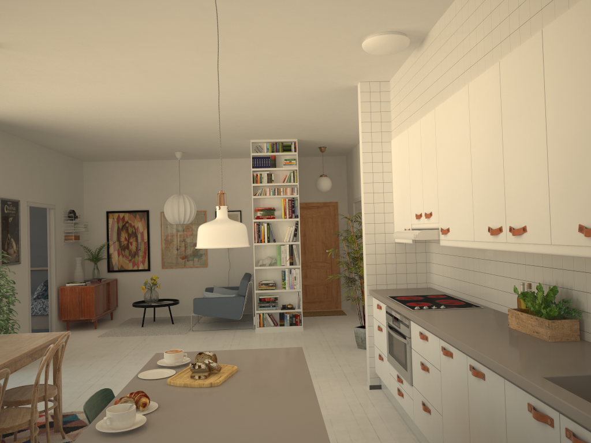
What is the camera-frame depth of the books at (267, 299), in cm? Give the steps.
Edge pixels: (259, 299), (277, 299)
Physical size across the line of sight ~ 28.5 cm
Size in the image = 277 - 259 = 18 px
Focal length ~ 510 px
Depth = focal length * physical size / size in the image = 510 * 28.5 / 18 = 807.5 cm
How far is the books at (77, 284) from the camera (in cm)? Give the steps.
Edge pixels: (65, 284), (89, 283)
Physical size across the line of sight ~ 38.2 cm
Size in the image = sqrt((89 - 65)**2 + (284 - 283)**2) = 24 px
Depth = focal length * physical size / size in the image = 510 * 38.2 / 24 = 811.8 cm
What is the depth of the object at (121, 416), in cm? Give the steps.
Edge pixels: (104, 418), (135, 418)
Physical size across the line of sight ~ 10.4 cm
Size in the image = 135 - 104 = 31 px
Depth = focal length * physical size / size in the image = 510 * 10.4 / 31 = 171.1 cm
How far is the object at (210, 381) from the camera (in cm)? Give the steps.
Edge pixels: (168, 379), (234, 373)
Physical size across the line of sight ~ 29.5 cm
Size in the image = sqrt((234 - 168)**2 + (379 - 373)**2) = 66 px
Depth = focal length * physical size / size in the image = 510 * 29.5 / 66 = 228.0 cm
